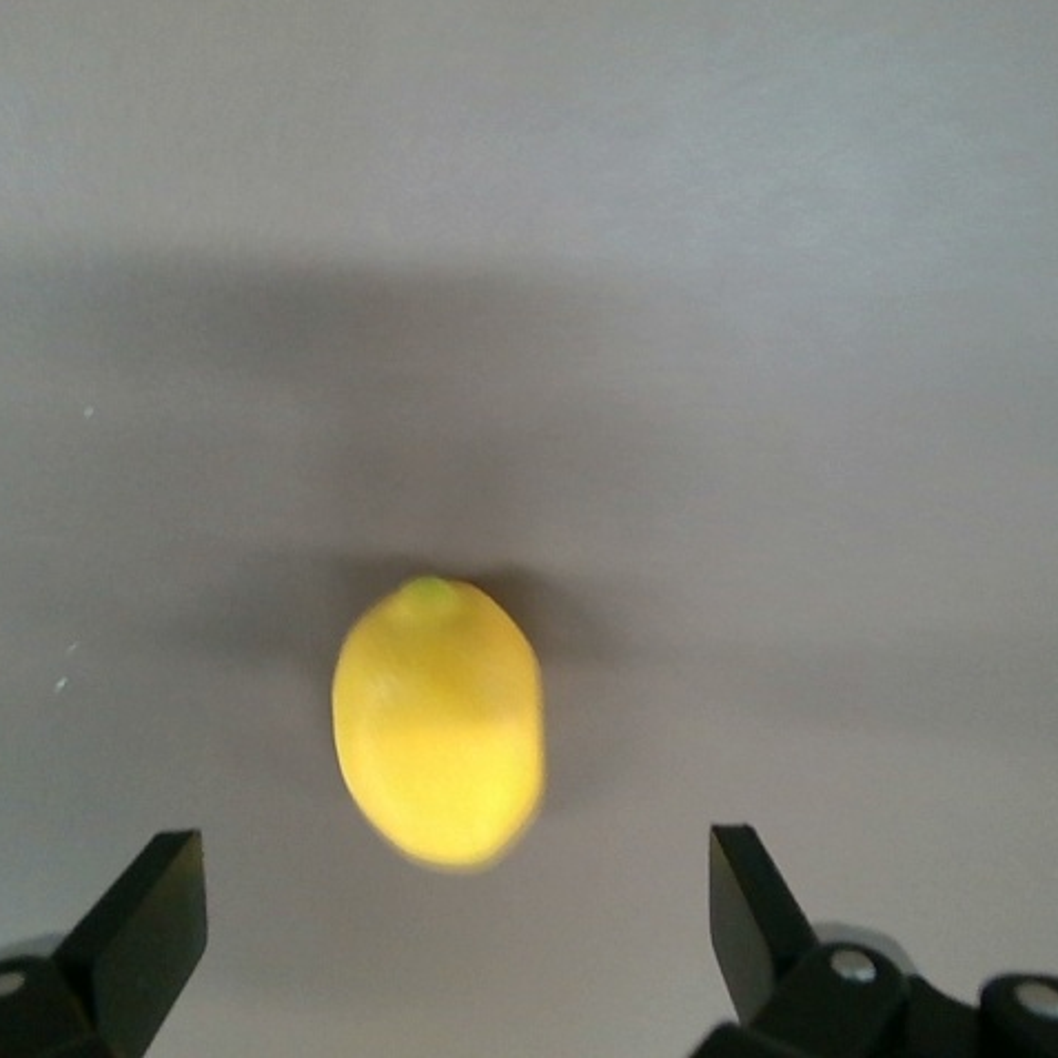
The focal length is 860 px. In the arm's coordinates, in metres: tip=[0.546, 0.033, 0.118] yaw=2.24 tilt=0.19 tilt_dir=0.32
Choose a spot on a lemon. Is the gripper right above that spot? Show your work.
Lemon: at (435, 693)
Going straight down, the gripper lands at: (489, 663)
Error right in the image ≈ -0.014 m
Error up in the image ≈ -0.005 m
Image right, in the arm's axes = (cos(yaw), sin(yaw)) = (cos(2.24), sin(2.24)) = (-0.620, 0.784)
Image up, in the arm's axes = (-sin(yaw), cos(yaw)) = (-0.784, -0.620)
Move = error right × image right + error up × image up = -0.014 × (-0.620, 0.784) + (-0.005) × (-0.784, -0.620) = (0.013, -0.008) m
Target = tip + move = (0.546, 0.033) + (0.013, -0.008) = (0.559, 0.025) m
Distance to move = √(0.013² + (-0.008)²) = 0.015 m
Lined up (within 0.02 m)? 0.015 < 0.02, so yes
